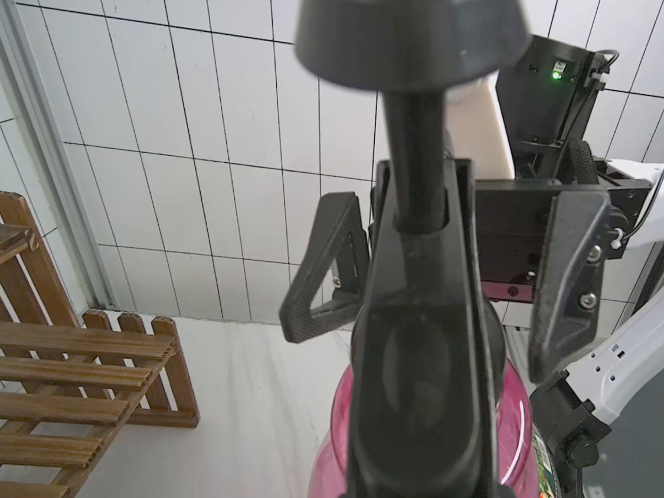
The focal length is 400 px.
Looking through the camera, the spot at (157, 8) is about 0.576 meters away.
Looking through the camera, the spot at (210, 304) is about 0.771 meters away.
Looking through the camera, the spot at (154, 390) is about 0.529 meters away.
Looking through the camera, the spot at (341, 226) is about 0.179 meters away.
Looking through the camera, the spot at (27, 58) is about 0.620 meters away.
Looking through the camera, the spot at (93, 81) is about 0.627 meters away.
